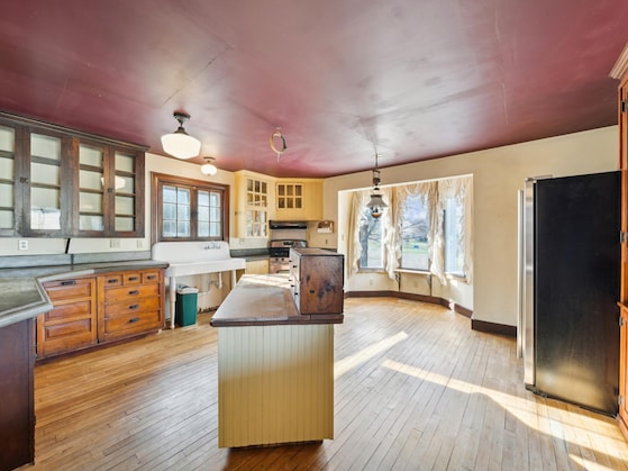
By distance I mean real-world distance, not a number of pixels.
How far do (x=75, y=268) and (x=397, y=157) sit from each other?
4.29 meters

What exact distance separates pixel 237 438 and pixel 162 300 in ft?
8.39

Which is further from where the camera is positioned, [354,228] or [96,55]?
[354,228]

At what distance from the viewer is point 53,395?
2299 mm

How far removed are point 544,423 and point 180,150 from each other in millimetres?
3416

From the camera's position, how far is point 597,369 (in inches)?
91.4

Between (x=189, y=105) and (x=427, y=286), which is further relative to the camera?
(x=427, y=286)

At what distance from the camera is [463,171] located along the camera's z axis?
425 centimetres

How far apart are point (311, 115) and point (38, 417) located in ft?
10.5

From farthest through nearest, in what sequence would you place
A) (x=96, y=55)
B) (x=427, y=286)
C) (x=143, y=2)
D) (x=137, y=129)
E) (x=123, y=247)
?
(x=427, y=286) > (x=123, y=247) > (x=137, y=129) > (x=96, y=55) > (x=143, y=2)

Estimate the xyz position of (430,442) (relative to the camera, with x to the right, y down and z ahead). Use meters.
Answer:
(0.74, 1.32, 1.93)

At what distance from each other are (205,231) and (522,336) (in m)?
4.40

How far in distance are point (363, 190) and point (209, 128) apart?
3400mm

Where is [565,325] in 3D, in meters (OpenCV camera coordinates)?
(1.96, 0.70, 2.43)

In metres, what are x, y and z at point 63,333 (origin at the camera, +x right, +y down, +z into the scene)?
(-2.58, 1.00, 2.89)

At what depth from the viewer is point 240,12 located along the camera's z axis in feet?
4.83

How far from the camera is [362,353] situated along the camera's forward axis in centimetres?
328

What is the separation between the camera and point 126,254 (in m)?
3.85

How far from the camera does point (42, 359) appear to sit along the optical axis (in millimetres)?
2760

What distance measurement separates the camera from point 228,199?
518 cm

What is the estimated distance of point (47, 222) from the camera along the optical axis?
302 cm

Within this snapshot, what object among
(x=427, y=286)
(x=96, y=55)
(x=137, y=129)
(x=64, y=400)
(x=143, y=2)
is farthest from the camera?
(x=427, y=286)

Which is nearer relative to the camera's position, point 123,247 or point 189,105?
point 189,105
